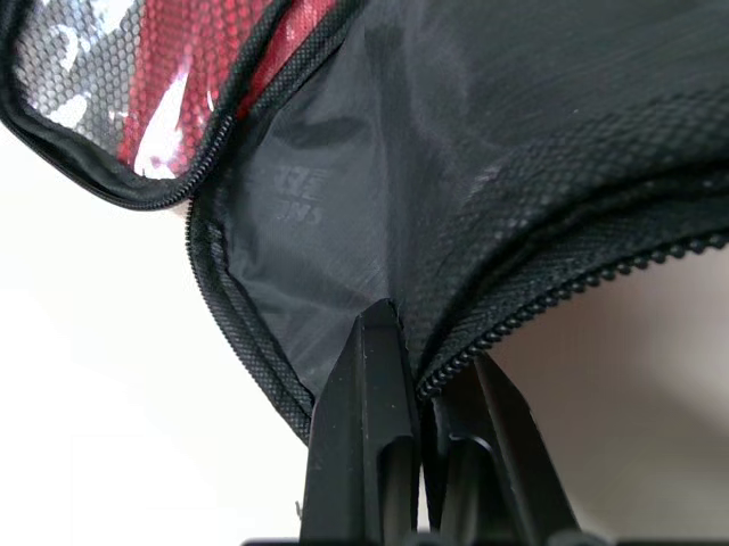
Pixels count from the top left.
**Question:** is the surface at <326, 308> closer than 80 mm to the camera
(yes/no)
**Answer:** no

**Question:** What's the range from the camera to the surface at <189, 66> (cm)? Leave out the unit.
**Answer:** 14.2

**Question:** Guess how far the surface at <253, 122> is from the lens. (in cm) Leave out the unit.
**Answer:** 14.4

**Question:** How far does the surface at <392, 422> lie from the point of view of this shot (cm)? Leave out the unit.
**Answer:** 6.1

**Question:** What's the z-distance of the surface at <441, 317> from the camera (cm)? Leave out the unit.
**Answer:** 6.9

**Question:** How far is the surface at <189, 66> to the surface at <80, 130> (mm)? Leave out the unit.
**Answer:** 56

